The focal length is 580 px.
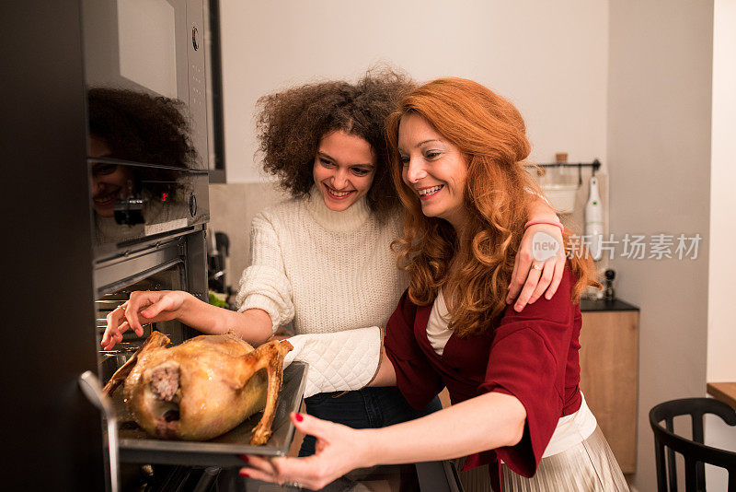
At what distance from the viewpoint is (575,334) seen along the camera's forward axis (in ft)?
3.74

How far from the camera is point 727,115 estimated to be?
1.96m

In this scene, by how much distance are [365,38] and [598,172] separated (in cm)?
131

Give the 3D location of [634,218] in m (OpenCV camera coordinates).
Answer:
(1.19, -0.12, 2.59)

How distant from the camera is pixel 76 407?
0.53 m

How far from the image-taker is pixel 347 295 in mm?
1410

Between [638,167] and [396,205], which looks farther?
[638,167]

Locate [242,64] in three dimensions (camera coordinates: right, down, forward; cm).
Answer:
(-60, -86, 277)

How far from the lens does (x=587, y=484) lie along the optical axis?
1137 mm

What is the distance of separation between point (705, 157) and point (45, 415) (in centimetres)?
215

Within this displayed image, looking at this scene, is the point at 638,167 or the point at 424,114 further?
the point at 638,167

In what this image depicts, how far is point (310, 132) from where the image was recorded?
1381mm

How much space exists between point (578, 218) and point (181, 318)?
7.85ft

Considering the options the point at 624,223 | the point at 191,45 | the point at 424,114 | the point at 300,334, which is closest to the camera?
the point at 191,45

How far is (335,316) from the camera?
140 centimetres

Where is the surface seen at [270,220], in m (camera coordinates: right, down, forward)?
(-0.24, -0.06, 1.42)

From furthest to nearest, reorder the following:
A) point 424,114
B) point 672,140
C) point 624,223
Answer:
point 624,223, point 672,140, point 424,114

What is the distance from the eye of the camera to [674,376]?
2.25m

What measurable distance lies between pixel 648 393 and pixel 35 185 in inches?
101

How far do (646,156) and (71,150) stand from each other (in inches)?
96.5

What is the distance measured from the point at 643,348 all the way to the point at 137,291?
2.29m

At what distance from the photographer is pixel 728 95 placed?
6.41 ft
